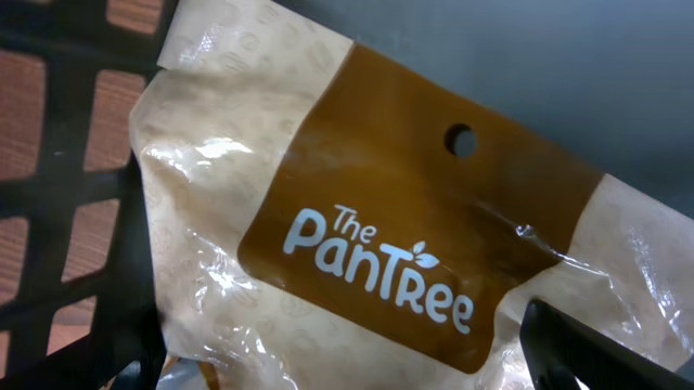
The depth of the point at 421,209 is 0.090 m.
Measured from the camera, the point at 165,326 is 0.089 m away.
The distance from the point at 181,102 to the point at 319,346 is 0.071 m.
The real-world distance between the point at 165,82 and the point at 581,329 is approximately 0.114 m.
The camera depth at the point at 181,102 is 0.090 m.
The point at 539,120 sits 0.092 m from the camera.
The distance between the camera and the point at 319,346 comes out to 0.085 m.
